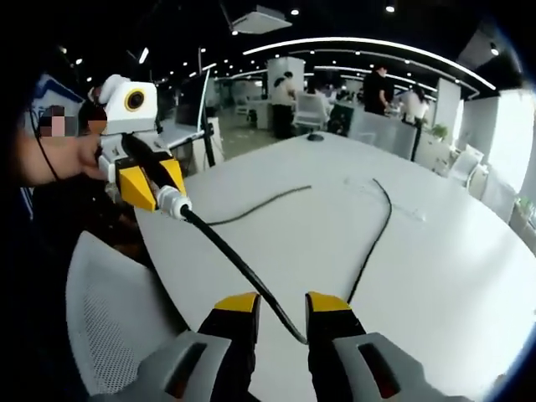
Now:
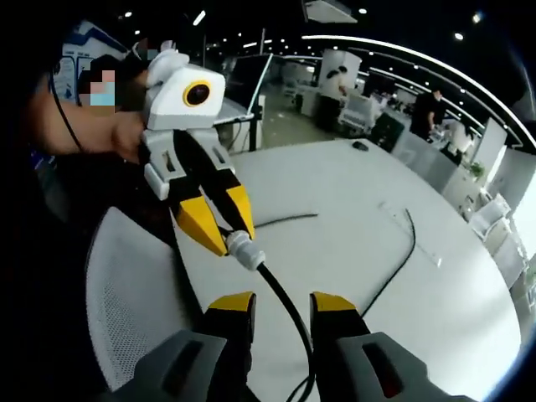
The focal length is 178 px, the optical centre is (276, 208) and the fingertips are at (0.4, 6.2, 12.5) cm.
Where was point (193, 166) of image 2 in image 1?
[136, 154]
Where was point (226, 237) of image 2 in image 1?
[156, 192]
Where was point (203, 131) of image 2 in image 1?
[145, 132]
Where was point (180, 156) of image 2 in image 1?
[126, 149]
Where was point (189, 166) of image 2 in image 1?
[133, 154]
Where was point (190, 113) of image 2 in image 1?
[132, 117]
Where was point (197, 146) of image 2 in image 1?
[139, 141]
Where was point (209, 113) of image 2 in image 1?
[148, 115]
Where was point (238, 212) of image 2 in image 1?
[168, 175]
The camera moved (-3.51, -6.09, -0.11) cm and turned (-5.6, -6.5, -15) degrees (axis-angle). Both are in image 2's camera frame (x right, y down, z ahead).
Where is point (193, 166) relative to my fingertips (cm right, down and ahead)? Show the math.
Same point in image 1: (136, 154)
Lens distortion: too large to triangulate
Depth by eye ≈ 15.8 cm
Right of the camera ≈ -8.1 cm
Down from the camera ≈ -4.1 cm
From the fingertips = (right, down, depth) − fingertips = (-8.1, -4.1, 15.8) − (0.4, 6.2, 12.5) = (-8.5, -10.3, 3.3) cm
Would the fingertips close on that exact spot? no
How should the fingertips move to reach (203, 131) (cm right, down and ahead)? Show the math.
Same point in image 1: (145, 132)
Lens distortion: too large to triangulate
Depth by eye ≈ 16.1 cm
Right of the camera ≈ -7.6 cm
Down from the camera ≈ -7.9 cm
From the fingertips = (right, down, depth) − fingertips = (-7.6, -7.9, 16.1) − (0.4, 6.2, 12.5) = (-8.0, -14.1, 3.6) cm
Would the fingertips close on that exact spot? no
